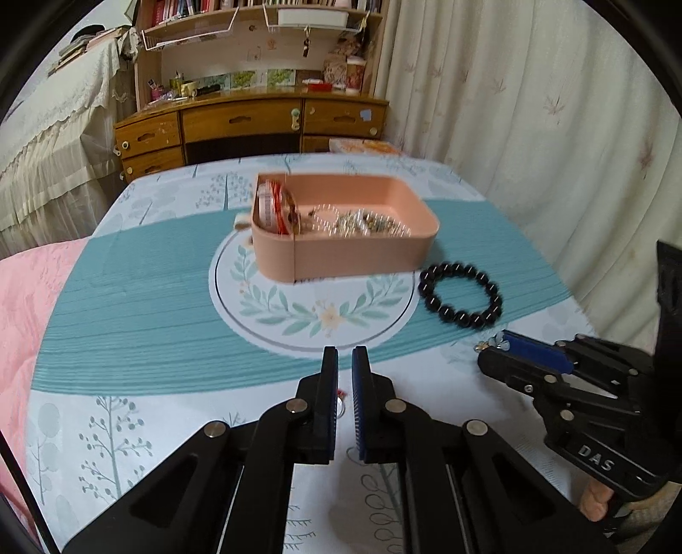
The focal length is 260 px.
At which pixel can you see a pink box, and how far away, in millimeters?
(362, 252), 221 millimeters

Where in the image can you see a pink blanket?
(21, 298)

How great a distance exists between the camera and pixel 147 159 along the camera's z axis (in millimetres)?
801

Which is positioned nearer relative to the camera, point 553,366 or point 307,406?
point 307,406

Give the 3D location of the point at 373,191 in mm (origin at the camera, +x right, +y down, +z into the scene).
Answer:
(43, -124, 316)

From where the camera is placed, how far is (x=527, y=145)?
1.162ft

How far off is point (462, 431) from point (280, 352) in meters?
0.143

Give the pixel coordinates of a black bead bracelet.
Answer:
(460, 294)

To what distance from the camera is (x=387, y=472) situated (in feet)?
0.435

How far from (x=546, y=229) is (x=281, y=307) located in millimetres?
532

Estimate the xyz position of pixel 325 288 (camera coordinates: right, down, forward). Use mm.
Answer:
(-12, 0, 230)

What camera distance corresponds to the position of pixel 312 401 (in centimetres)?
8.4

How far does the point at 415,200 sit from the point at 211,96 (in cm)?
114.7

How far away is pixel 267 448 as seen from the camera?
0.198 ft

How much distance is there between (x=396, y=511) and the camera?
114 millimetres

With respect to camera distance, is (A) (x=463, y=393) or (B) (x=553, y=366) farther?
(A) (x=463, y=393)

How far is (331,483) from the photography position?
125 millimetres

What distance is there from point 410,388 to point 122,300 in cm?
27.0

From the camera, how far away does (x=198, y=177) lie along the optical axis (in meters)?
0.363

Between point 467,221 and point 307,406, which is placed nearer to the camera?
point 307,406

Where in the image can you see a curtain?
(554, 107)
